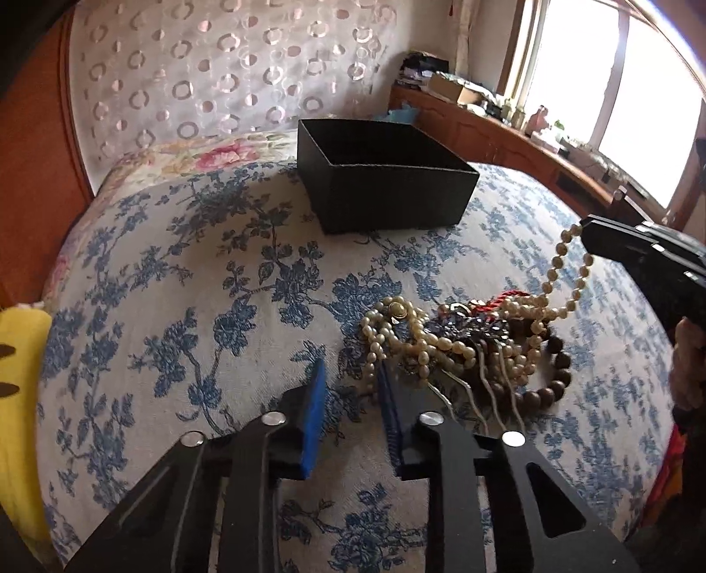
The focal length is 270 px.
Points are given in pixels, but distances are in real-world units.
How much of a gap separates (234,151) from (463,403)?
1.182m

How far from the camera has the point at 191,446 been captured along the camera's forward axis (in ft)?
0.195

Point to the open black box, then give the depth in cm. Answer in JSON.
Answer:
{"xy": [380, 176], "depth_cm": 16.7}

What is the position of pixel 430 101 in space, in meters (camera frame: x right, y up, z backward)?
(0.538, 1.376, -1.450)

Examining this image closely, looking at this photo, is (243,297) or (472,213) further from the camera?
(472,213)

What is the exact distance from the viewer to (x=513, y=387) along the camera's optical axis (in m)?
0.123

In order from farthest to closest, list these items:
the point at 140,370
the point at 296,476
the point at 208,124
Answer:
the point at 208,124
the point at 140,370
the point at 296,476

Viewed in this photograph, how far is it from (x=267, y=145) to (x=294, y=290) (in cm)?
109.9

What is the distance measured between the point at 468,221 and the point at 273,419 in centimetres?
24.2

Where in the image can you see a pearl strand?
[375, 353]

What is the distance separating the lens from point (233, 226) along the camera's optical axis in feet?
0.630

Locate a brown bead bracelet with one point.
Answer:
(556,381)

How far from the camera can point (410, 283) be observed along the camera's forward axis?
17.5 centimetres

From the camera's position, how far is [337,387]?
126mm

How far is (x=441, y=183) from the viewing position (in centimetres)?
18.4

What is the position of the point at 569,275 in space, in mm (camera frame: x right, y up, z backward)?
(227, 25, -216)

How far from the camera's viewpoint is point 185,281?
6.02 inches

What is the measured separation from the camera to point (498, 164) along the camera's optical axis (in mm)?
1208

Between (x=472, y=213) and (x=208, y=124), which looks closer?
(x=472, y=213)

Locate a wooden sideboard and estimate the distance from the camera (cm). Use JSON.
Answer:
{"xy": [508, 137], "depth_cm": 107.9}

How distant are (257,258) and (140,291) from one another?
88mm
